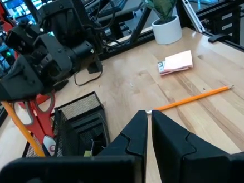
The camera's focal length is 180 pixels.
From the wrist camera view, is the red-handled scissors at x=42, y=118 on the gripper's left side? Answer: Yes.
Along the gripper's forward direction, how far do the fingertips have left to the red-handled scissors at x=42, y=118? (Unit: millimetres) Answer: Around 151mm forward.
